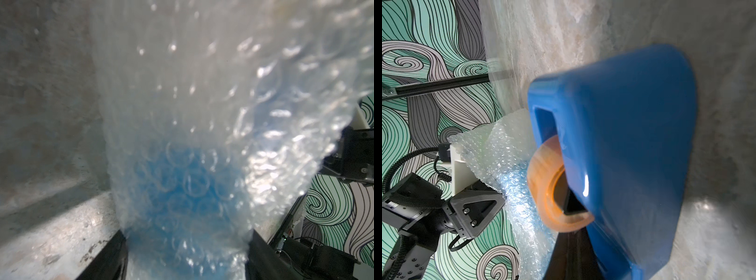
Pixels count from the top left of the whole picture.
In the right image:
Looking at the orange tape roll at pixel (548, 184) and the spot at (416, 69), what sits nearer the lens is the orange tape roll at pixel (548, 184).
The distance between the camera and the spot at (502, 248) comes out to 76.2 centimeters.
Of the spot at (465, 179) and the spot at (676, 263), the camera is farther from the spot at (465, 179).
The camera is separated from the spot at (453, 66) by 61.9 centimeters.
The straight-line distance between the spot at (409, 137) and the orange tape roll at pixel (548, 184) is 84.0 centimeters.
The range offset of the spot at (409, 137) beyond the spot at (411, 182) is 35.2 centimeters.
